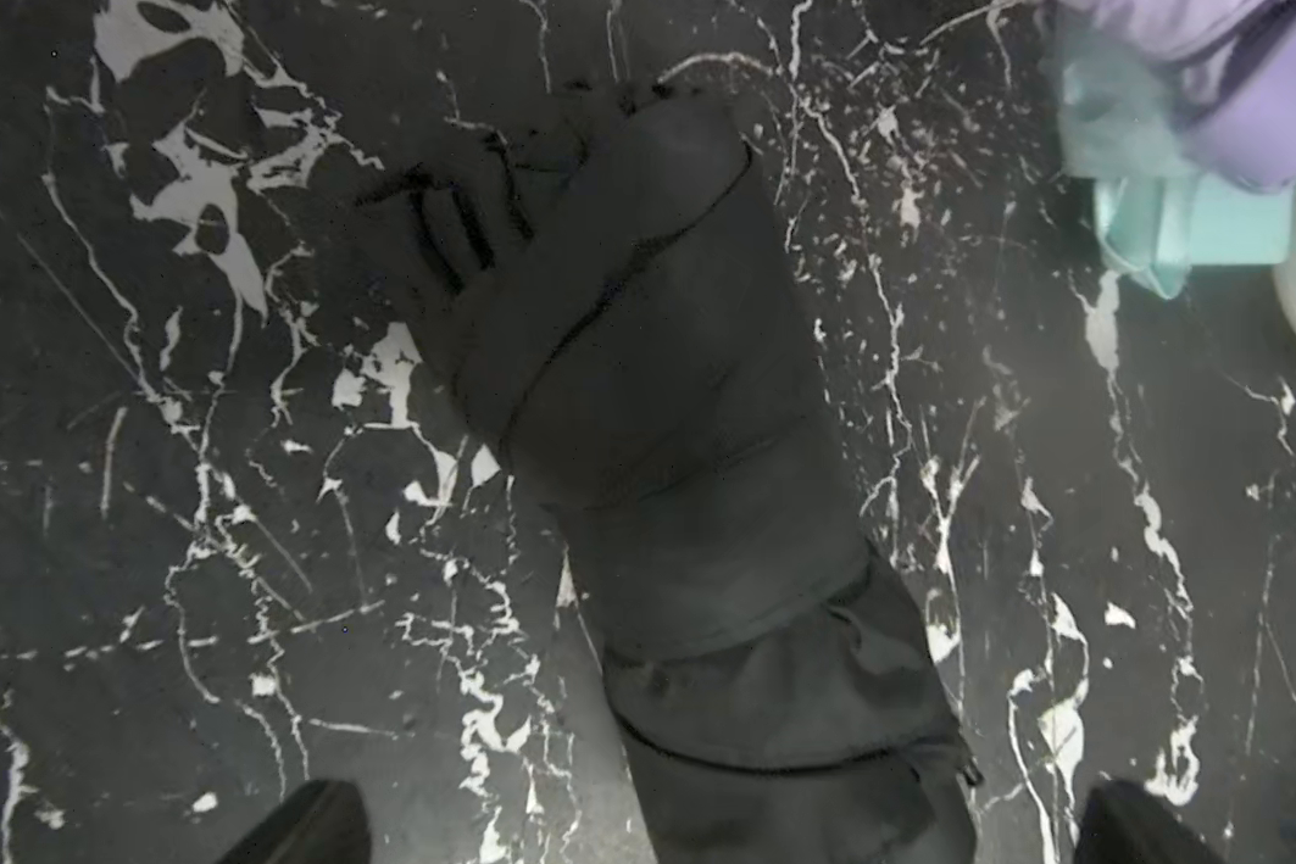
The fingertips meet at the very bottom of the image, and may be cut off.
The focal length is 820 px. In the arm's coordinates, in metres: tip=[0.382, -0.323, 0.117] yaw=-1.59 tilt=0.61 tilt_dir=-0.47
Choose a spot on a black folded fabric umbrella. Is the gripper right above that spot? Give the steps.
Black folded fabric umbrella: at (671, 462)
Spot straight below the gripper: (636, 676)
Gap right in the picture ≈ 0.003 m
Gap up in the picture ≈ 0.037 m
Picture right, in the arm's axes = (cos(yaw), sin(yaw)) = (cos(-1.59), sin(-1.59)) = (-0.019, -1.000)
Picture up, in the arm's axes = (-sin(yaw), cos(yaw)) = (1.000, -0.019)
Move = gap right × picture right + gap up × picture up = 0.003 × (-0.019, -1.000) + 0.037 × (1.000, -0.019) = (0.037, -0.004) m
Target = tip + move = (0.382, -0.323) + (0.037, -0.004) = (0.419, -0.327) m
Length of the move = √(0.037² + (-0.004)²) = 0.037 m
Lined up (within 0.02 m)? 0.037 ≥ 0.02, so no
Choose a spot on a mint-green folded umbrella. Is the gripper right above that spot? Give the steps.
Mint-green folded umbrella: at (1171, 237)
Spot straight below the gripper: (636, 676)
Gap right in the picture ≈ 0.139 m
Gap up in the picture ≈ 0.088 m
Picture right, in the arm's axes = (cos(yaw), sin(yaw)) = (cos(-1.59), sin(-1.59)) = (-0.019, -1.000)
Picture up, in the arm's axes = (-sin(yaw), cos(yaw)) = (1.000, -0.019)
Move = gap right × picture right + gap up × picture up = 0.139 × (-0.019, -1.000) + 0.088 × (1.000, -0.019) = (0.085, -0.141) m
Target = tip + move = (0.382, -0.323) + (0.085, -0.141) = (0.467, -0.464) m
Length of the move = √(0.085² + (-0.141)²) = 0.165 m
Lined up (within 0.02 m)? 0.165 ≥ 0.02, so no
